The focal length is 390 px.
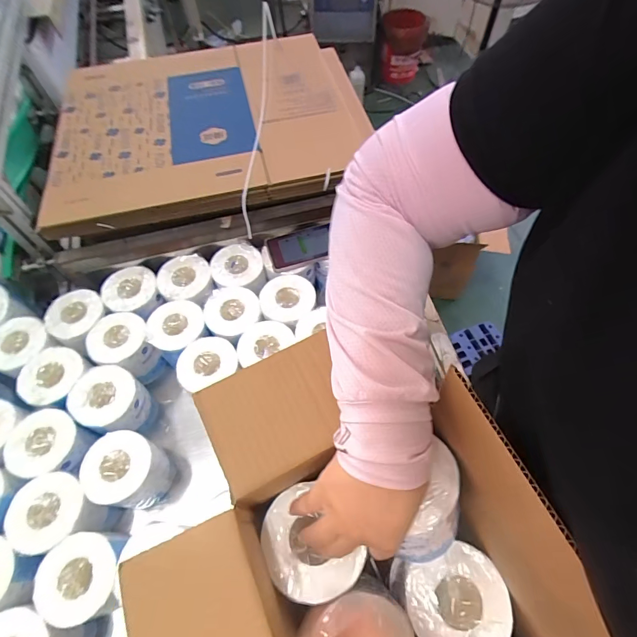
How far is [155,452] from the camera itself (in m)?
0.57

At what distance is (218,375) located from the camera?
61.7 centimetres

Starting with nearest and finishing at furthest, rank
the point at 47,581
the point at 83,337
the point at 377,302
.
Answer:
the point at 377,302
the point at 47,581
the point at 83,337

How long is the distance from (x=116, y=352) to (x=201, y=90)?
616 millimetres

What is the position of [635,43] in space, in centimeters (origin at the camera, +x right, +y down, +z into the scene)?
(13.1, -11.4, 15.9)

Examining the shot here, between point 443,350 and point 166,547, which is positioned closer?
point 166,547

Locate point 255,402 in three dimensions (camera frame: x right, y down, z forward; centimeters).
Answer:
(-5.8, 7.7, 35.4)

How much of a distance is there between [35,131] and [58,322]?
58.2 centimetres

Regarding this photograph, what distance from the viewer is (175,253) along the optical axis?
738 mm

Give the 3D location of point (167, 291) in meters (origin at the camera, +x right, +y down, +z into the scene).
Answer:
(-0.273, -0.049, 0.700)

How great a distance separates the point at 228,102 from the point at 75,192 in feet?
1.26

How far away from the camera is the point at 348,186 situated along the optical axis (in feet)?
0.97

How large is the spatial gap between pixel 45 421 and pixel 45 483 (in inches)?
3.61

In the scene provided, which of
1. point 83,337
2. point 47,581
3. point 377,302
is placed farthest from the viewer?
point 83,337

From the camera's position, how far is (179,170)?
0.71 meters

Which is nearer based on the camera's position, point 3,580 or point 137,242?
point 3,580

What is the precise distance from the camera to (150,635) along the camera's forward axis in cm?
29.4

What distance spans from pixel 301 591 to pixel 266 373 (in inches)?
7.50

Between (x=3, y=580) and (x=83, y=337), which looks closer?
(x=3, y=580)

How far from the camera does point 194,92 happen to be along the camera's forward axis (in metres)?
0.86

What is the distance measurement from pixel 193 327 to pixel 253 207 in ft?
0.81

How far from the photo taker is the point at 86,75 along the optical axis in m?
0.85

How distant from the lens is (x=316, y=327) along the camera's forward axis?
656 mm
